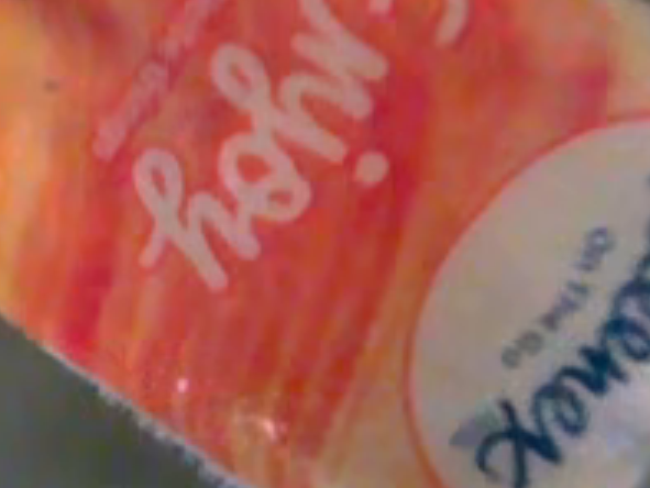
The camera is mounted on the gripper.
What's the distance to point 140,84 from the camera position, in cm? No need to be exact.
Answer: Maybe 8 cm.
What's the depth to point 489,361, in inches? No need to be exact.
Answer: Depth: 3 in.
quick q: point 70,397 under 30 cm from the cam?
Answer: Yes.
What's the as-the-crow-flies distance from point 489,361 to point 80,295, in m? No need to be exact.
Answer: I'd say 0.03 m.
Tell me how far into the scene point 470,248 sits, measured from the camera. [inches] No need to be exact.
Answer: It's about 3 in away.
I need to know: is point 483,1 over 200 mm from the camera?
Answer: No.
